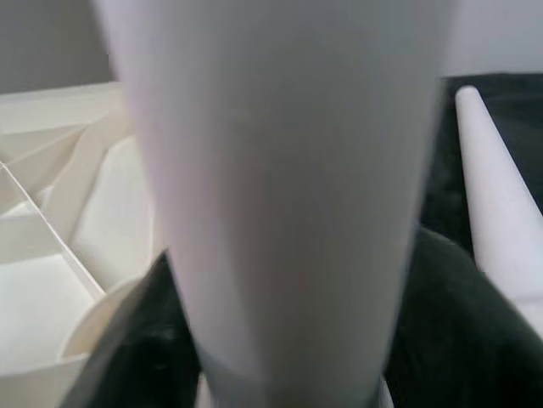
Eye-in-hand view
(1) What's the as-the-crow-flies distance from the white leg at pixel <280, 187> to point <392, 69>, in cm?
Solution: About 2.3 centimeters.
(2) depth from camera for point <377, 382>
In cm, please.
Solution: About 6.5 centimeters.
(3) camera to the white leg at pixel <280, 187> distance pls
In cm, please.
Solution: About 5.3 centimeters.
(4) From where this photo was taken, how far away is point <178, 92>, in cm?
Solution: About 5.0 centimeters.
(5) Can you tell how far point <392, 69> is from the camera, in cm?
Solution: About 4.8 centimeters.
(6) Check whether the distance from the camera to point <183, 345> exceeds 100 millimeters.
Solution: Nope.
